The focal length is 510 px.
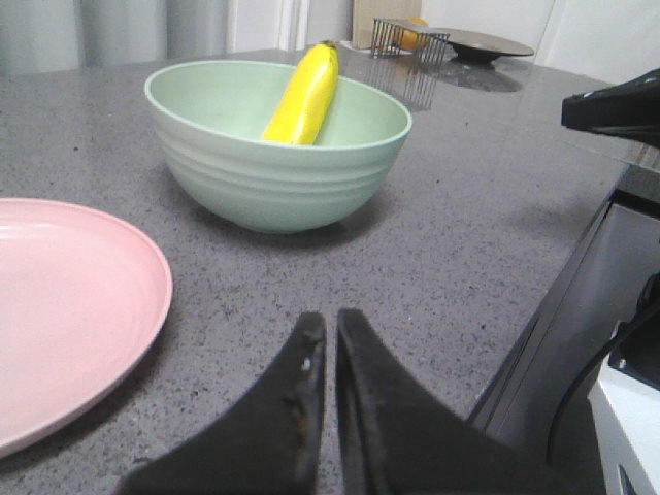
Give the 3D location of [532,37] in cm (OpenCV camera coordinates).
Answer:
(49.6, -46.6, 126.1)

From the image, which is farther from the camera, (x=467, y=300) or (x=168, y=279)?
(x=467, y=300)

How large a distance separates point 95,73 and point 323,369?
64.2 cm

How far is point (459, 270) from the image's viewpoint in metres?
0.399

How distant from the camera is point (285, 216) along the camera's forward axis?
0.344 meters

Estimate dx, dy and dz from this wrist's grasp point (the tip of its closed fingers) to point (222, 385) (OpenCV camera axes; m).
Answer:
(-0.055, 0.048, 0.144)

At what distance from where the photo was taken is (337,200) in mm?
349

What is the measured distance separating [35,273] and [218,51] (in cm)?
63.1

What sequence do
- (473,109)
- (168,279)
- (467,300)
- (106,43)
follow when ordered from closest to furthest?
(168,279) < (467,300) < (106,43) < (473,109)

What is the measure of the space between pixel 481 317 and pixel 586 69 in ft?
3.601

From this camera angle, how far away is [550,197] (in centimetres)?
56.7

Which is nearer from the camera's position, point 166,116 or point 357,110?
point 166,116

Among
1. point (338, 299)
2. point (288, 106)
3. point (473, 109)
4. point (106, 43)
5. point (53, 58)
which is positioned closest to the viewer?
point (338, 299)

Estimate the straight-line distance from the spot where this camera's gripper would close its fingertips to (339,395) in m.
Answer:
0.008

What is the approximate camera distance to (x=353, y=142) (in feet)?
1.503

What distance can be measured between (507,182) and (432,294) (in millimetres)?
272

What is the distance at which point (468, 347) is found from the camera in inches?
12.69

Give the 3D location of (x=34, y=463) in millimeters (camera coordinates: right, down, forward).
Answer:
(-120, 96, 207)

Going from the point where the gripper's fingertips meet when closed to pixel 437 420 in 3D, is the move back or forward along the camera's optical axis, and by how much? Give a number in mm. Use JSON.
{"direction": "back", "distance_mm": 48}

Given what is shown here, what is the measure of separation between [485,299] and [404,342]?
91 millimetres

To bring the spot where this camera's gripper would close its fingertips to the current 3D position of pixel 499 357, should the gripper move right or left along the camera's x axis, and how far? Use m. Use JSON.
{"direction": "right", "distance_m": 0.106}

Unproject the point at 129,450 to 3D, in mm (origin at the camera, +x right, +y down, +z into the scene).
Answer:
(-87, 96, 221)

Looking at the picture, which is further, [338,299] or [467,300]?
[467,300]

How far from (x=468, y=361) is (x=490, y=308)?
0.213 feet

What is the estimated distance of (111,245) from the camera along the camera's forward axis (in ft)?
1.034

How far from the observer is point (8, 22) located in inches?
23.76

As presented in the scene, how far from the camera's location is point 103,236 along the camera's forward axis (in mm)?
319
